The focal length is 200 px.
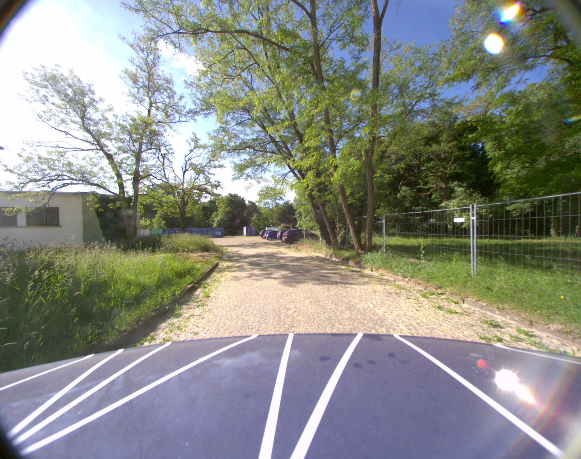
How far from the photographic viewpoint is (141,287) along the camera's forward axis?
4798 mm

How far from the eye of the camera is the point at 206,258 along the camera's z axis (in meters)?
12.8

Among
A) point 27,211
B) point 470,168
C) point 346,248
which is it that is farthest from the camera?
point 470,168

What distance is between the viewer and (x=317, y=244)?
1517cm

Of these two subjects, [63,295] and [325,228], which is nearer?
[63,295]

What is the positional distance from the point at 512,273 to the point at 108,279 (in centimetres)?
1066

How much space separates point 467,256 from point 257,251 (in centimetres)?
1289

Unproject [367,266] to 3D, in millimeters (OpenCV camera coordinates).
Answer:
(2973, 1341, 7946)

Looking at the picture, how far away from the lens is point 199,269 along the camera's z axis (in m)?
8.27

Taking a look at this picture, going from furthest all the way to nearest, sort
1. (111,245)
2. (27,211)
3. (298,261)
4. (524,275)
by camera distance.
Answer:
(111,245) > (27,211) > (298,261) > (524,275)

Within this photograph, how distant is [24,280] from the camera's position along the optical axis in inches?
125

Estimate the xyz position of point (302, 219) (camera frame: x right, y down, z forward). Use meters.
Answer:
(2.85, -3.41, 55.30)

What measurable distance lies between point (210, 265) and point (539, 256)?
15017mm

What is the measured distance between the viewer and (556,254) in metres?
9.35

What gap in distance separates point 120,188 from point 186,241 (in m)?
6.26

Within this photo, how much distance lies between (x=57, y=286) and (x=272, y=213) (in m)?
63.6

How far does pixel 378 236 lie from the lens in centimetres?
2351

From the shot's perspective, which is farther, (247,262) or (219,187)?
(219,187)

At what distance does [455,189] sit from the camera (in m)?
26.1

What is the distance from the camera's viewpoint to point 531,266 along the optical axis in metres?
6.88

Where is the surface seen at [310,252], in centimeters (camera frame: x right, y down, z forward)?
(136, 145, 1443)

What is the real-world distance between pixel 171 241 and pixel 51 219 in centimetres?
773

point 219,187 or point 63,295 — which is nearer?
point 63,295
